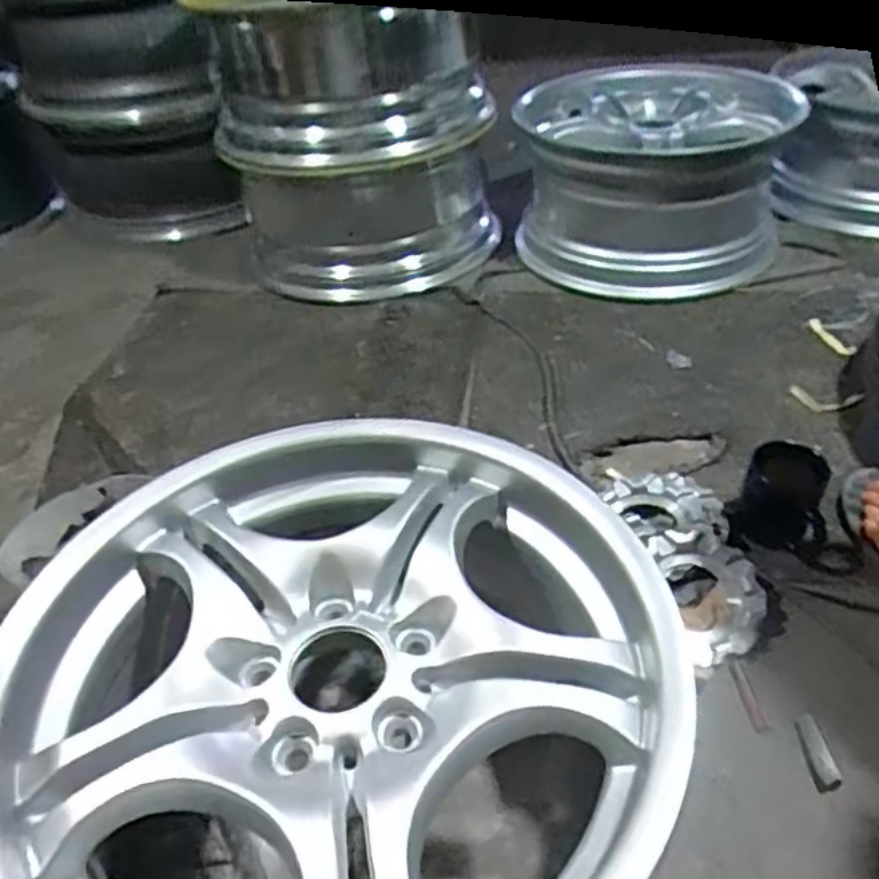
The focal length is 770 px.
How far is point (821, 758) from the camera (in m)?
0.64
